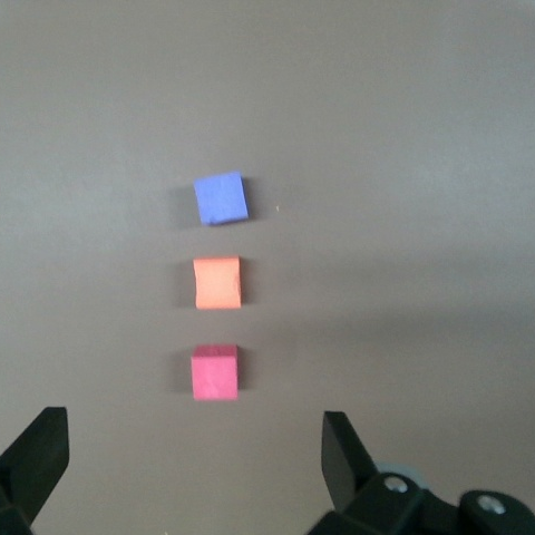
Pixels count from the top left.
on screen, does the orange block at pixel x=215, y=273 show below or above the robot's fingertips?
The orange block at pixel x=215, y=273 appears above the robot's fingertips in the camera image.
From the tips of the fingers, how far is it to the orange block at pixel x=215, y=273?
Distance from the claw tips to the orange block at pixel x=215, y=273 is estimated at 408 mm.
